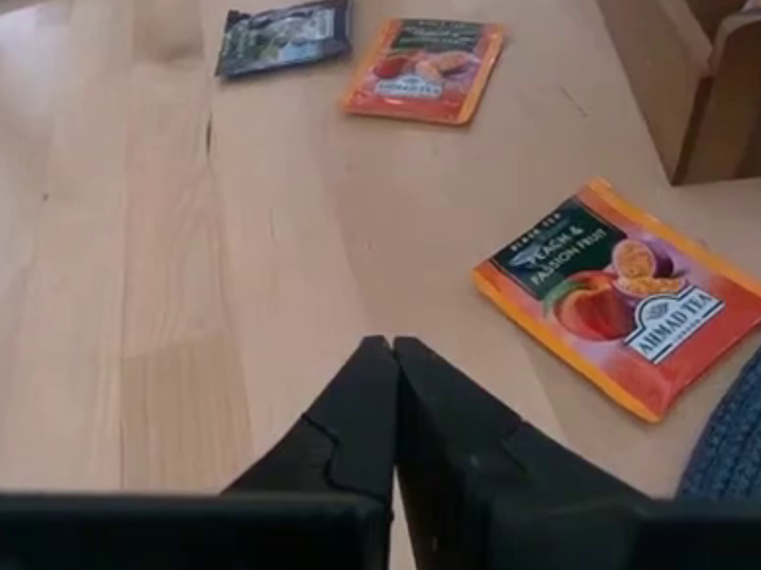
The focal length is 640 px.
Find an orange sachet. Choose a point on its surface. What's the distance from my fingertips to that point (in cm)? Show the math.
Where the fingertips would meet: at (387, 384), depth ~ 10.9 cm
Orange sachet: at (607, 285), depth ~ 21.0 cm
Ahead = object depth - fingertip depth = 21.0 - 10.9 = 10.1 cm
Right of the fingertips ~ 8.3 cm
Down from the fingertips ~ -1.5 cm
Distance = sqrt(ahead**2 + right**2 + down**2) = sqrt(10.1**2 + 8.3**2 + (-1.5)**2) = 13.2 cm
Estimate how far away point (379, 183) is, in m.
0.270
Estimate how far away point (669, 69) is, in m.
0.232
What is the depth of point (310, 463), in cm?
6.6
